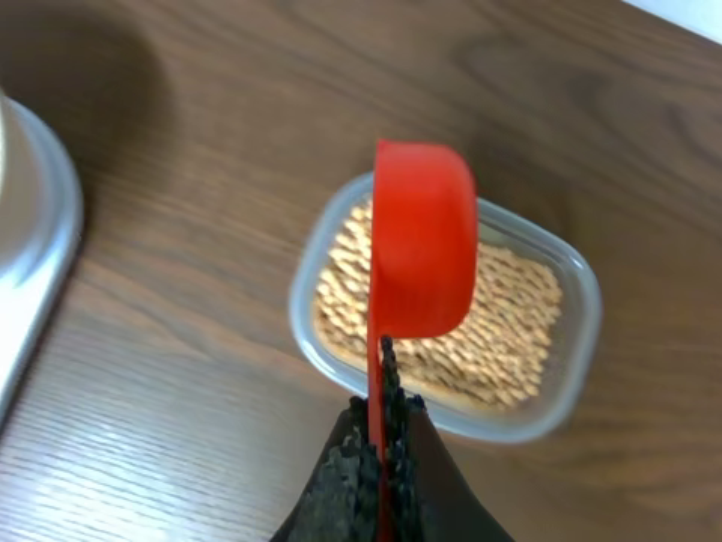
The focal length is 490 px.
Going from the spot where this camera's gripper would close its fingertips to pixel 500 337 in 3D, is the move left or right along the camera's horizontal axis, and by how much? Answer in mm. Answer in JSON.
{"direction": "right", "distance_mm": 81}

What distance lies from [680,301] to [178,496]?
14.54 inches

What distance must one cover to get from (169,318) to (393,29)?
248 millimetres

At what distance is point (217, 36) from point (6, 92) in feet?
0.442

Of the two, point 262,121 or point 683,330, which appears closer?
point 262,121

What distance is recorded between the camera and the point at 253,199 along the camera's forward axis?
319mm

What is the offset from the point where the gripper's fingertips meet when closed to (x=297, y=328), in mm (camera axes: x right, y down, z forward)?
(-33, -5, 150)

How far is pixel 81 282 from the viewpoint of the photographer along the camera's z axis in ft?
0.988

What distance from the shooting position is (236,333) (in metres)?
0.310

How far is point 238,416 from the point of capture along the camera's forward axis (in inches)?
12.06

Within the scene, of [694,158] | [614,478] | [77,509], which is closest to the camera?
[77,509]

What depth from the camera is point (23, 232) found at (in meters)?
0.254

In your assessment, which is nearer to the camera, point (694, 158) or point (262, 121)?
point (262, 121)

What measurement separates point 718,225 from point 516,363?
21.7 cm

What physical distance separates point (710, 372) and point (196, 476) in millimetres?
365

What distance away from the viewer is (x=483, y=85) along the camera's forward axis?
34.7 centimetres

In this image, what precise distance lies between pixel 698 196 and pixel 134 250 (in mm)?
404

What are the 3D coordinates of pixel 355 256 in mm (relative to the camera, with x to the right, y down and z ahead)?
(-3, -8, 267)

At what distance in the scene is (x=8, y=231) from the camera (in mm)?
231

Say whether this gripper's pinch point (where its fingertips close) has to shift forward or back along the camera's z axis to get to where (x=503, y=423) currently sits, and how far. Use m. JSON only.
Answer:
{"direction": "forward", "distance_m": 0.167}

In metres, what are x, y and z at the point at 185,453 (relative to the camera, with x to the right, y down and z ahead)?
(-0.107, 0.112, 0.301)

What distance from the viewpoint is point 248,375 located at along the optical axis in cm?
30.9

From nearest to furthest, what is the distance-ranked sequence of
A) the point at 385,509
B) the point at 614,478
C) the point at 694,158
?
the point at 385,509, the point at 614,478, the point at 694,158

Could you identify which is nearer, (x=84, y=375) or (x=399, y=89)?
(x=84, y=375)

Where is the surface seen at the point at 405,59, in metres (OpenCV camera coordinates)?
(0.031, -0.149, 0.341)

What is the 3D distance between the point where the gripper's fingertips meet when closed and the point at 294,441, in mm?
231

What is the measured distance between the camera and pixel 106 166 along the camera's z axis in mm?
308
